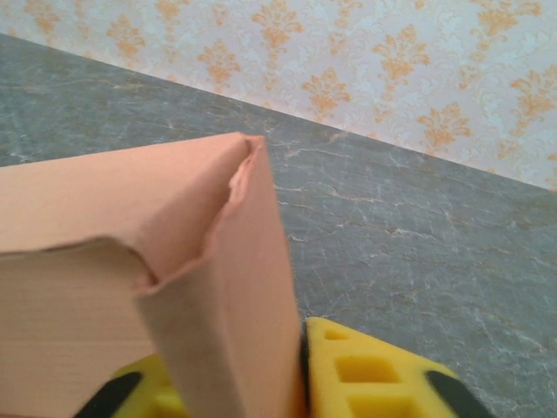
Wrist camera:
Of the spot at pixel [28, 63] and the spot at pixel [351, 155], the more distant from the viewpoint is the spot at pixel [28, 63].
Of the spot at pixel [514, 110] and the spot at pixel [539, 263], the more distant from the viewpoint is the spot at pixel [514, 110].
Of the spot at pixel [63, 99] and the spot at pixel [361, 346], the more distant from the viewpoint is the spot at pixel [63, 99].
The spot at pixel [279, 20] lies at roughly 380 mm from the camera.
